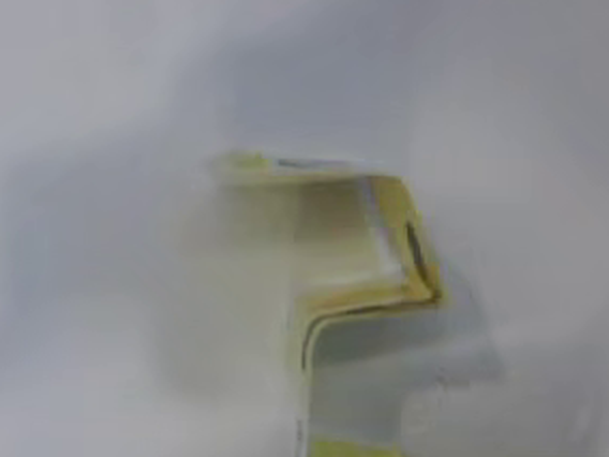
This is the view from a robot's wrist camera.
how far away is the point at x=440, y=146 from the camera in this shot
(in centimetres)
19.0 cm
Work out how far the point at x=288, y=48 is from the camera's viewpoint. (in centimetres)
18.6 cm
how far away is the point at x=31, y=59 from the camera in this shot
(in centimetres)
18.1 cm
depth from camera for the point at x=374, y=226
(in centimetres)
18.9 cm
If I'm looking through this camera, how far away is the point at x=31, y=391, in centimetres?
18.1 cm
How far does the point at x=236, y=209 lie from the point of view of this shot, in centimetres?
18.5 cm
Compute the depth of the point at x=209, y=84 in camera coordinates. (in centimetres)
18.5 cm
